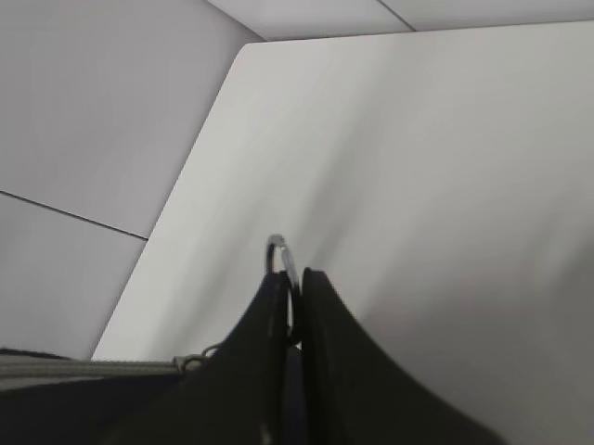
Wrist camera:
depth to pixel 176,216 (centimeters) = 63.5
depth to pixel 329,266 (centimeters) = 30.6
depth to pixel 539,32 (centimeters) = 23.6
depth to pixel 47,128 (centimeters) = 62.8
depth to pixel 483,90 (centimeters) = 25.5
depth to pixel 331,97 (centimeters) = 39.3
